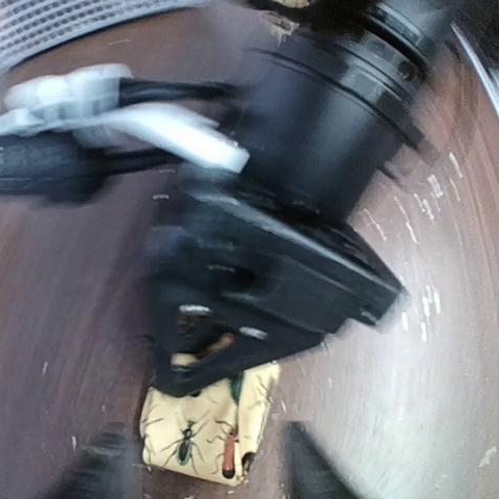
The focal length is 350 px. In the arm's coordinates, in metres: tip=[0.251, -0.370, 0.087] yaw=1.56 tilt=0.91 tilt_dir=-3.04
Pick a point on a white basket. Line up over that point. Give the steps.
White basket: pixel (11, 30)
Spot straight below the gripper: (225, 432)
Offset right in the image ~ -0.219 m
Offset up in the image ~ 0.366 m
Image right, in the arm's axes = (cos(yaw), sin(yaw)) = (cos(1.56), sin(1.56)) = (0.011, 1.000)
Image up, in the arm's axes = (-sin(yaw), cos(yaw)) = (-1.000, 0.011)
Move = offset right * image right + offset up * image up = -0.219 * (0.011, 1.000) + 0.366 * (-1.000, 0.011) = (-0.368, -0.215) m
Goal = tip + move = (0.251, -0.370) + (-0.368, -0.215) = (-0.117, -0.585) m
Length of the move = sqrt((-0.368)**2 + (-0.215)**2) = 0.426 m
Already lined up (within 0.02 m)? 0.426 >= 0.02, so no
